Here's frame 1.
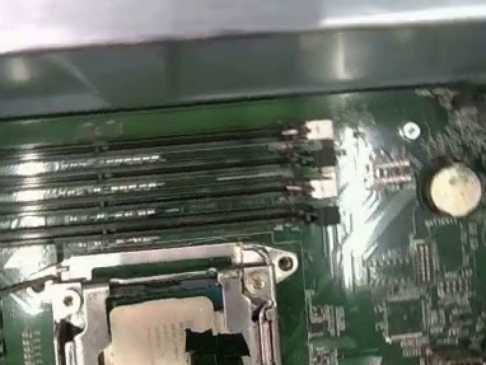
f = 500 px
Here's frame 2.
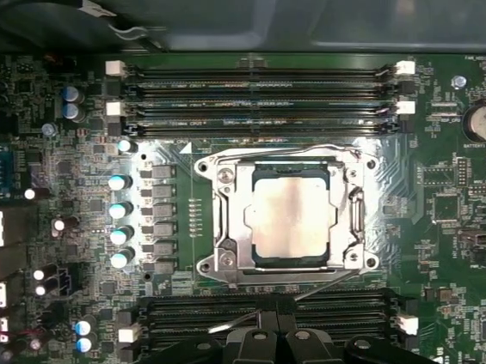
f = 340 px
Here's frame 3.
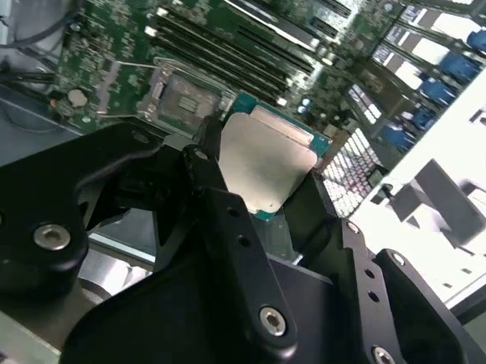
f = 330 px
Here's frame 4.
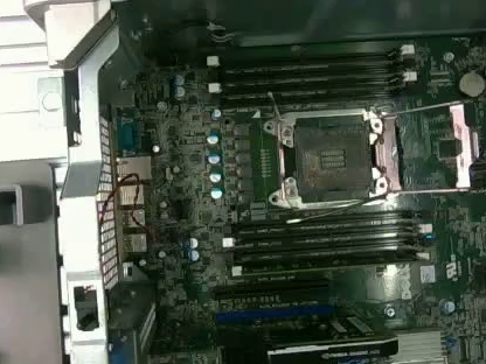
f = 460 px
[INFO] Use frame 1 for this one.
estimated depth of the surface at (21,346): 18.7 cm
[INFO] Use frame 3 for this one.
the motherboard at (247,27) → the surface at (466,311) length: 216.0 cm
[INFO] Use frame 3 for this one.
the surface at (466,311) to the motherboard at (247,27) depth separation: 153.5 cm
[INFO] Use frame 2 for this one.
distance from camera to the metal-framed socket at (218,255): 18.9 cm
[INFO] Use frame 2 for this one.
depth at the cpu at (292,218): 18.5 cm
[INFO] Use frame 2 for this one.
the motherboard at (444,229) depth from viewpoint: 19.6 cm
